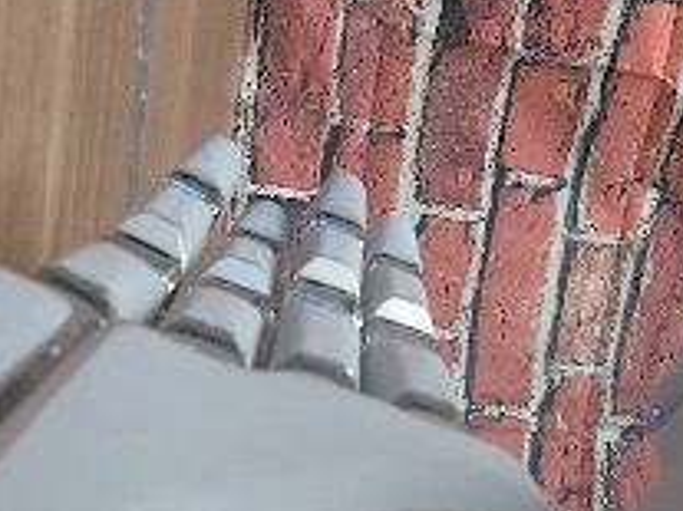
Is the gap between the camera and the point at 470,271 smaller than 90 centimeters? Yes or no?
Yes
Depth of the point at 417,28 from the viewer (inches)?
22.4 inches
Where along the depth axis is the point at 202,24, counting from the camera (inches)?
15.6 inches
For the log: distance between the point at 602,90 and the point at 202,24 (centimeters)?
33.3 centimeters
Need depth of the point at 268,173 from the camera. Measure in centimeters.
57.6 centimeters
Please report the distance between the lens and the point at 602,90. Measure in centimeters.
57.0 centimeters
